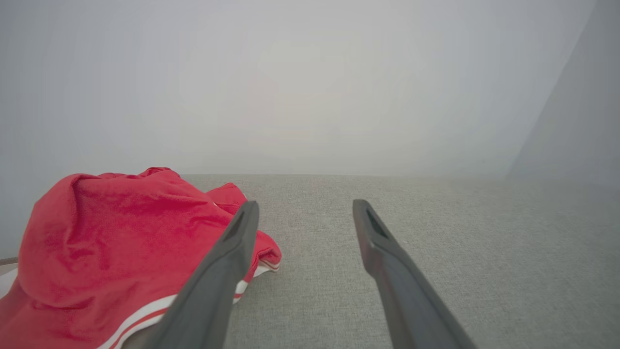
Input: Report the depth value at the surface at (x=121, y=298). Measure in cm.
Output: 18
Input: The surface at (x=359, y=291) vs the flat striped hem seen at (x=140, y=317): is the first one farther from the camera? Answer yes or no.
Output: Yes
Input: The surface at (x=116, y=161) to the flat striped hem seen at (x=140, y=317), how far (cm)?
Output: 57
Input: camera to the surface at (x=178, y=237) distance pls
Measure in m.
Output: 0.22
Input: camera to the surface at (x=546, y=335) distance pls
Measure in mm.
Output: 199
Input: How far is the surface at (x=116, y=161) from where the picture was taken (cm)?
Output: 58
